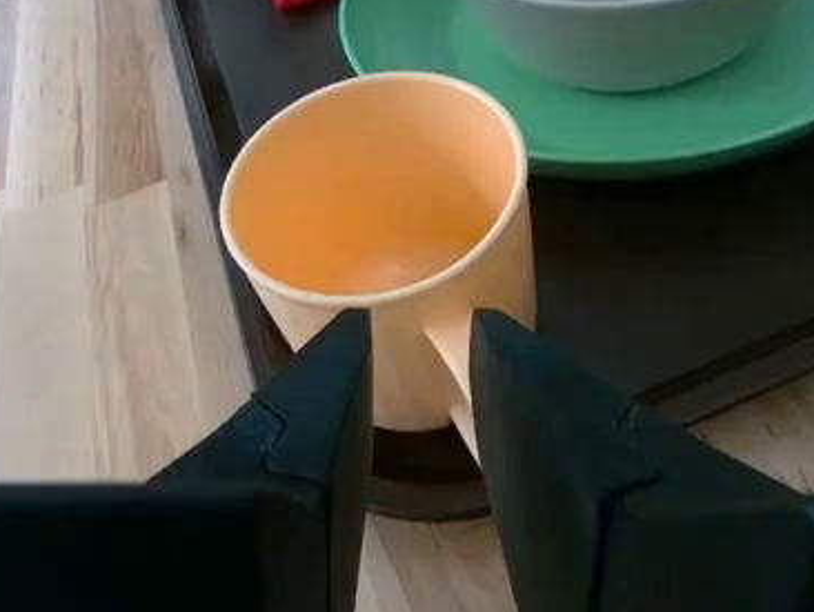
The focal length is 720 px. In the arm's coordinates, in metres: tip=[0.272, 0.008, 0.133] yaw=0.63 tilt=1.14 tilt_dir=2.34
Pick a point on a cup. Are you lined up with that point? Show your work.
Cup: pixel (376, 179)
Spot straight below the gripper: below the picture
Error right in the picture ≈ -0.028 m
Error up in the picture ≈ 0.122 m
Picture right, in the arm's axes = (cos(yaw), sin(yaw)) = (cos(0.63), sin(0.63)) = (0.808, 0.589)
Picture up, in the arm's axes = (-sin(yaw), cos(yaw)) = (-0.589, 0.808)
Move = error right · picture right + error up · picture up = -0.028 · (0.808, 0.589) + 0.122 · (-0.589, 0.808) = (-0.094, 0.082) m
Goal = tip + move = (0.272, 0.008) + (-0.094, 0.082) = (0.178, 0.090) m
Length of the move = √((-0.094)² + 0.082²) = 0.125 m
Lined up (within 0.02 m)? 0.125 ≥ 0.02, so no
